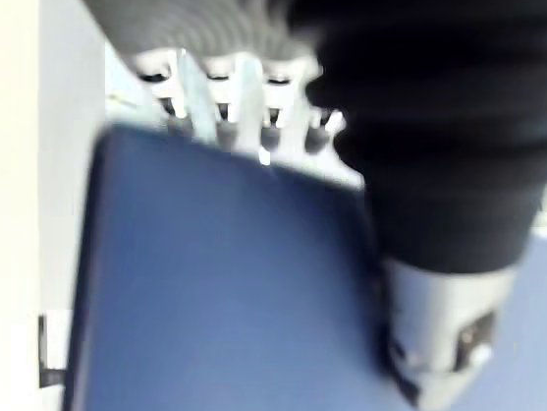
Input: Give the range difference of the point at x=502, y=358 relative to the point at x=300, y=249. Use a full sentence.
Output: From the camera, the point at x=502, y=358 is more distant than the point at x=300, y=249 by 34 mm.
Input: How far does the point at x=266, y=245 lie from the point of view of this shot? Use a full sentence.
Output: The estimated depth of the point at x=266, y=245 from the camera is 70 mm.
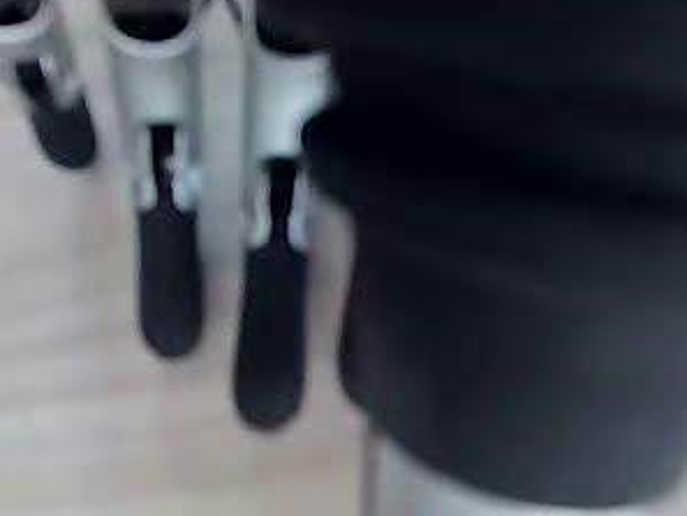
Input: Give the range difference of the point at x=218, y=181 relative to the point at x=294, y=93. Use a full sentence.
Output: From the camera, the point at x=218, y=181 is more distant than the point at x=294, y=93 by 28 mm.
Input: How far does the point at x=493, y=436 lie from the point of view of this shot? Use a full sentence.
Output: The estimated depth of the point at x=493, y=436 from the camera is 58 mm.
